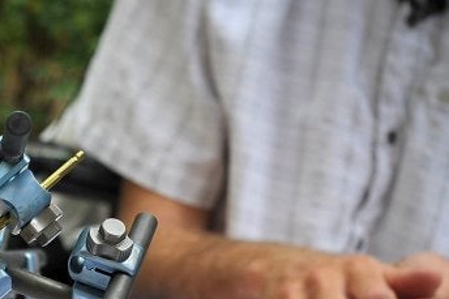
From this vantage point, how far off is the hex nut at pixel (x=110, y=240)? Around 615 mm.
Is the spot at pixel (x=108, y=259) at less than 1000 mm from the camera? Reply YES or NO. YES
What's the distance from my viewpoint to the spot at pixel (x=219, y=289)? Looks like 970 mm.
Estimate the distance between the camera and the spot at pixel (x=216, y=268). 985 mm, roughly.
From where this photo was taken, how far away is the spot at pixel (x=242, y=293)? Somewhere near 947 mm.
